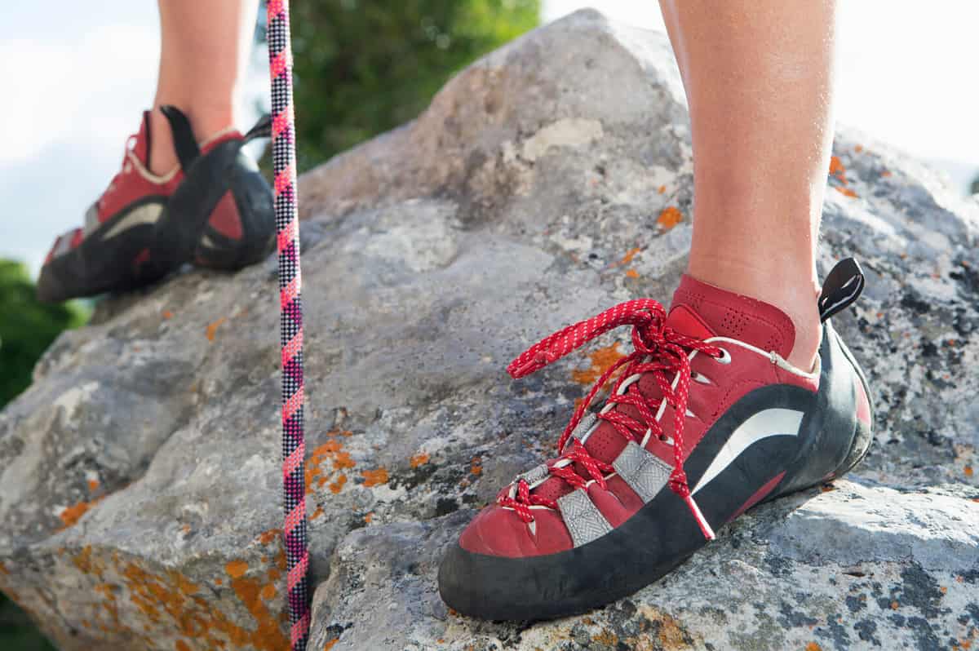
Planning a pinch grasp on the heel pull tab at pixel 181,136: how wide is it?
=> 1.6 cm
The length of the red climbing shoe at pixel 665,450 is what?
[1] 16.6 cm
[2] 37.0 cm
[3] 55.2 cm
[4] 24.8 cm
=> 4
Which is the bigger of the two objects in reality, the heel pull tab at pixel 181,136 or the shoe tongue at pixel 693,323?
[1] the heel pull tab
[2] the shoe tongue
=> 2
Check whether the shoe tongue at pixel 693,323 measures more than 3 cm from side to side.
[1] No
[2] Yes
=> 2
